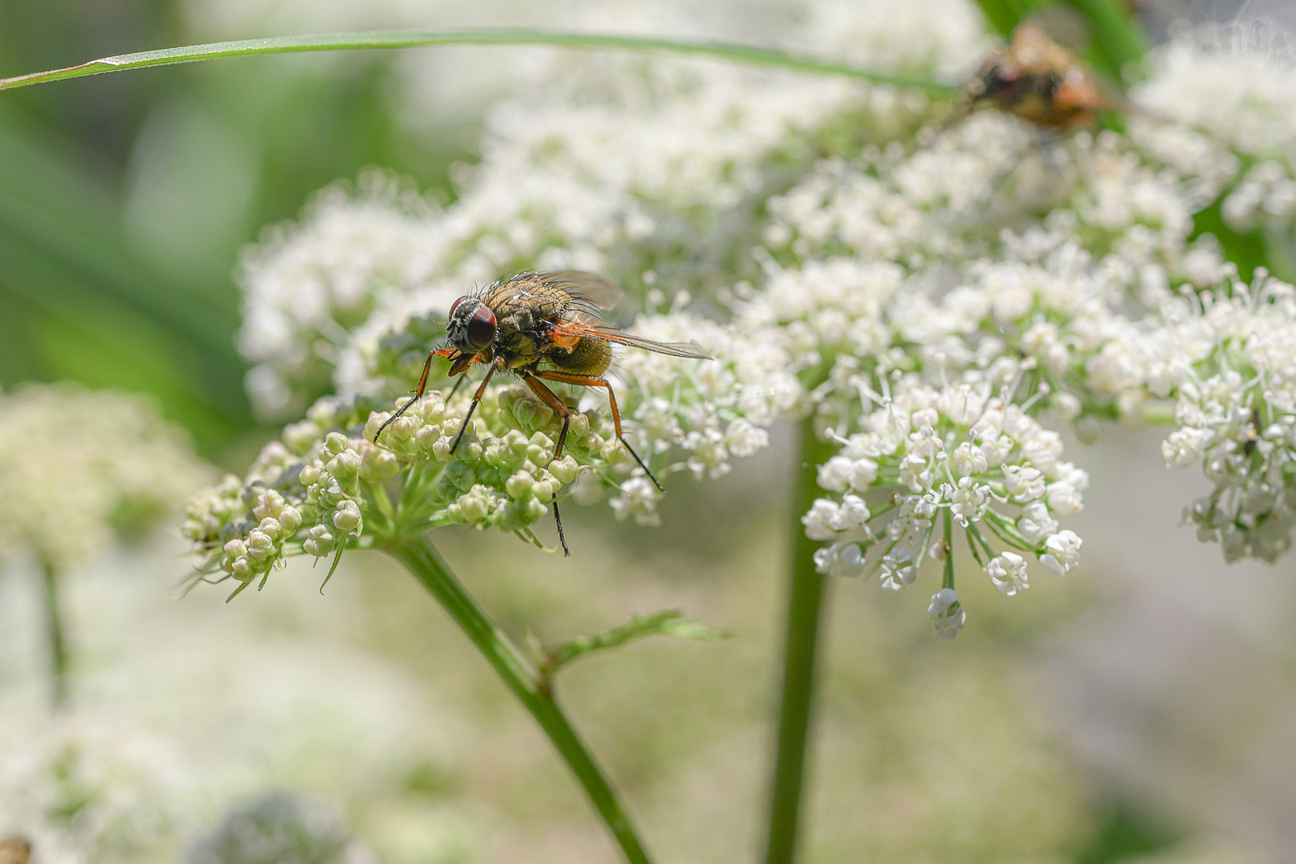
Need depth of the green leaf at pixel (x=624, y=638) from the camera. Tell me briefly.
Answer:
Roughly 7.0 cm.
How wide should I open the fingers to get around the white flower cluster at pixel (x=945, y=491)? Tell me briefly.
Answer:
Probably around 1.3 cm.
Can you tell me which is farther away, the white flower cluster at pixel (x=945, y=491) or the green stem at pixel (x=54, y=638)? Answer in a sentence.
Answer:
It would be the green stem.
